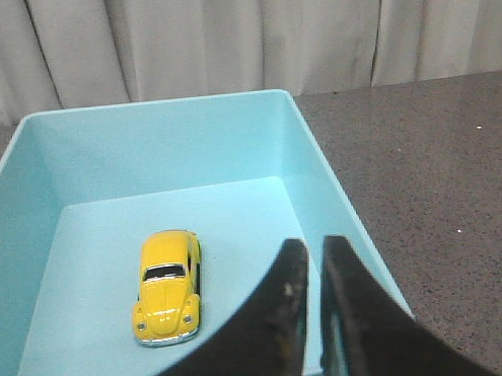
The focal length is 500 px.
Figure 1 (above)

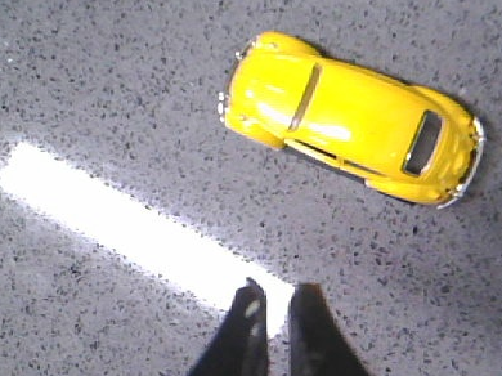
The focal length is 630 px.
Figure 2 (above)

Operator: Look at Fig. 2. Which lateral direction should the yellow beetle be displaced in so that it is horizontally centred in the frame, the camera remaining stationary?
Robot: Left
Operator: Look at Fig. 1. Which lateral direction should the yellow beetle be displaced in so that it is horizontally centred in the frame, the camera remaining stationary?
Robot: Right
